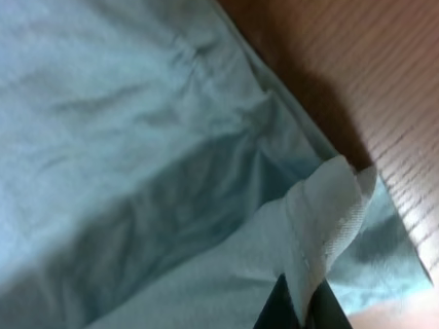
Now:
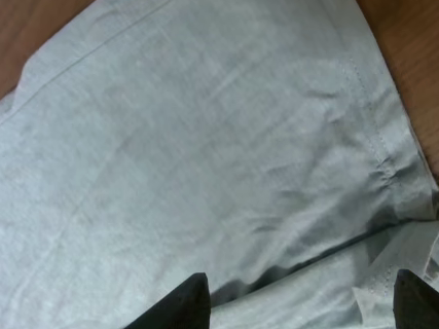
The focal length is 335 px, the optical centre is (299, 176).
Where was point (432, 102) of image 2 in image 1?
[338, 83]
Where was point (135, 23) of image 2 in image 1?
out of view
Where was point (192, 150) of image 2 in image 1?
[69, 192]
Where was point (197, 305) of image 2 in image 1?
on the gripper
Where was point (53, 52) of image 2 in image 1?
out of view
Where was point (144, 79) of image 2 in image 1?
out of view
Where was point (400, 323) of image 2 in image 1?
on the gripper
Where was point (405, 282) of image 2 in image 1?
on the gripper
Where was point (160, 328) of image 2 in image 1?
on the gripper
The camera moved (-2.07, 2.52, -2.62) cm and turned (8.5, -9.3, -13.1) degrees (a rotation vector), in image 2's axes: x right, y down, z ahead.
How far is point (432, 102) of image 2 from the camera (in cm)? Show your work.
Match in image 1: (338, 83)
Lens distortion: small
Corrected for the turn = (338, 83) rotated by (-8.5, 9.3, 13.1) degrees = (407, 150)
Disparity in y = 150 - 102 = 48 px
Pixels from centre = 150 - 176 = -26 px
Depth = (focal length * move down - pixels from centre * move ahead) / disparity = (335 * 2.52 - (-26) * (-2.62)) / 48 = (844.2 - 68.12) / 48 = 776.08 / 48 = 16.2 cm
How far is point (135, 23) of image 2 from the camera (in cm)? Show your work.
Match in image 1: out of view, so can't triangulate
Depth by eye ≈ 17.8 cm
